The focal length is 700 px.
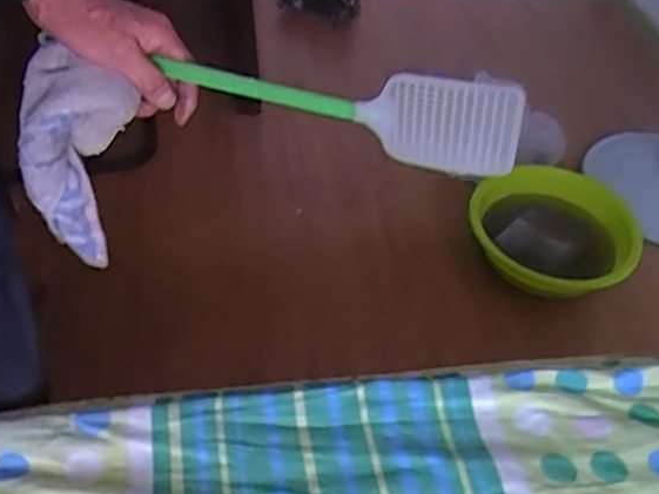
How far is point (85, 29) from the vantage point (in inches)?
20.78

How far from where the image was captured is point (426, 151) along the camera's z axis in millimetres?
539

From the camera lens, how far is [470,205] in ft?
5.028

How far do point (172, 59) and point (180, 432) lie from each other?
1.200 ft

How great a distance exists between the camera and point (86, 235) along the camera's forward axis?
656 millimetres

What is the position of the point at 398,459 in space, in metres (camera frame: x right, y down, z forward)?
(0.070, 0.214, 0.705)

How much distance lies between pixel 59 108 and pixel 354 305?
1096mm

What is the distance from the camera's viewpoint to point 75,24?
527mm

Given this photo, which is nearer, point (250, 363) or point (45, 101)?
point (45, 101)

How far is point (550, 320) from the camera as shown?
5.137 ft

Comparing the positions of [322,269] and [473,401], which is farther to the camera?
[322,269]

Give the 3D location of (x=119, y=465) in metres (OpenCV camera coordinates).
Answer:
(-0.202, 0.210, 0.684)

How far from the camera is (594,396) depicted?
77.2 centimetres

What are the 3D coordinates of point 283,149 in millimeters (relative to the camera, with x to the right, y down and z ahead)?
(-119, -253, 1819)

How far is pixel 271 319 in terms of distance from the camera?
156.6cm

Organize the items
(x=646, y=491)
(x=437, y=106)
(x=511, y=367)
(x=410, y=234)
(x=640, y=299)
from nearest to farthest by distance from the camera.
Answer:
(x=437, y=106) → (x=646, y=491) → (x=511, y=367) → (x=640, y=299) → (x=410, y=234)

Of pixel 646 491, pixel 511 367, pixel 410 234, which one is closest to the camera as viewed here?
pixel 646 491

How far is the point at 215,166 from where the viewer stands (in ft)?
5.944

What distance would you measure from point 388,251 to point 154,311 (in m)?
0.541

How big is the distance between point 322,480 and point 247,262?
103.3 cm

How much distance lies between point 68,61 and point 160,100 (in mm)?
76

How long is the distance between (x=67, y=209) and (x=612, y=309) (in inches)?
48.36

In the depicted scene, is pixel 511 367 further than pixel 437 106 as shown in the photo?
Yes
